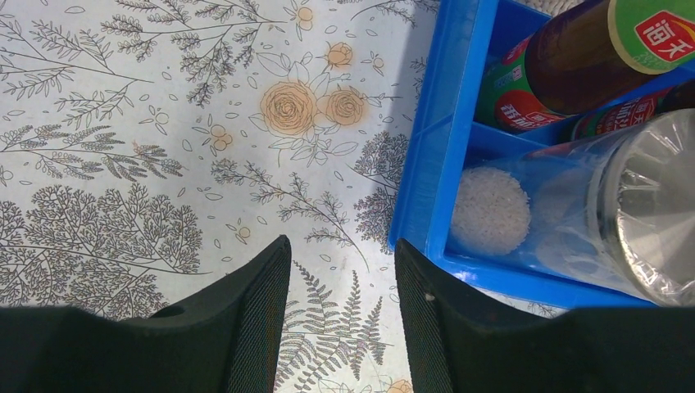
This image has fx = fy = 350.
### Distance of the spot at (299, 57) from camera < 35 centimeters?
yep

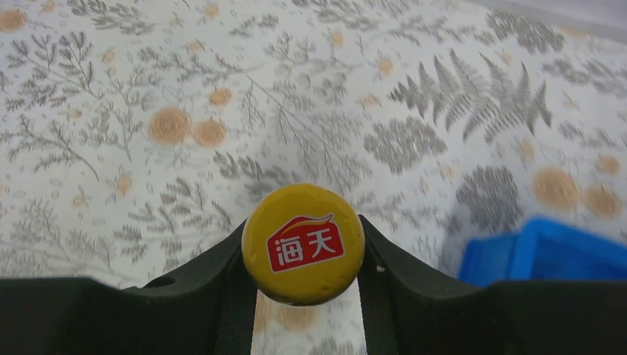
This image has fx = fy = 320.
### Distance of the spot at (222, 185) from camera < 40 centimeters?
yep

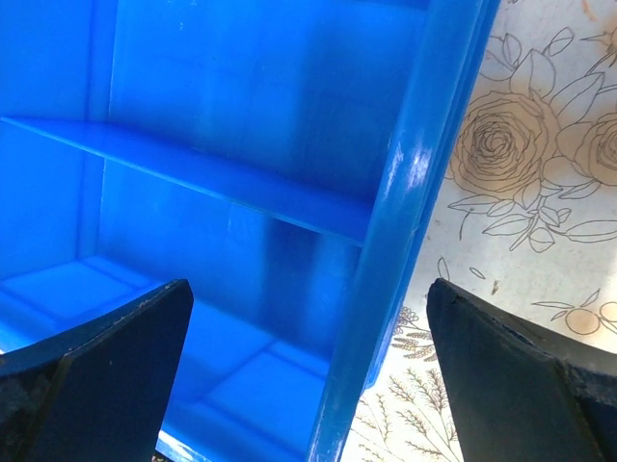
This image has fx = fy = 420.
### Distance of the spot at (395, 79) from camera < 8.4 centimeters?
nope

